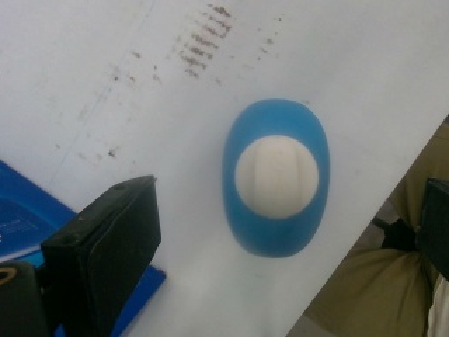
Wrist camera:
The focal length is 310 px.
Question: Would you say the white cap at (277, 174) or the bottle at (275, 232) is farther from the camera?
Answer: The bottle.

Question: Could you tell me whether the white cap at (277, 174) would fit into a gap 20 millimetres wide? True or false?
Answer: False.

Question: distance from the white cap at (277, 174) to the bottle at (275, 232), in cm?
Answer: Around 3.7 centimetres.

